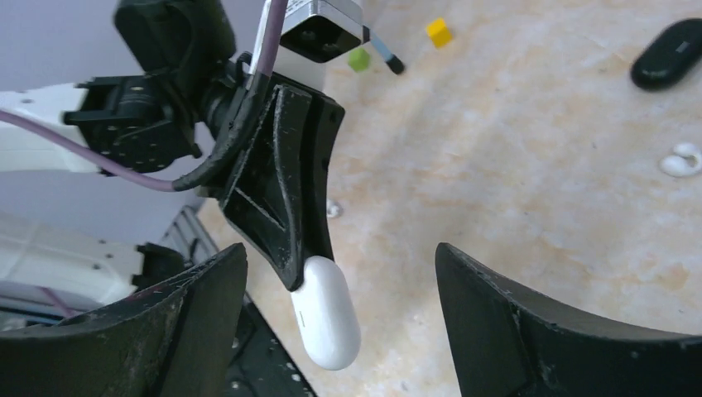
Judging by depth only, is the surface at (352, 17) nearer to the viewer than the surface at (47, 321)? Yes.
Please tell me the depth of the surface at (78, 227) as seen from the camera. 66.7 centimeters.
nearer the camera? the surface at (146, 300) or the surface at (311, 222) The surface at (146, 300).
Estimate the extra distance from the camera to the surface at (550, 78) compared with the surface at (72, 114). 11.4 centimeters.
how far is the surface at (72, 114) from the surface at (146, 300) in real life 25.2 centimeters.
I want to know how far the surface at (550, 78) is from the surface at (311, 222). 31.1 centimeters.
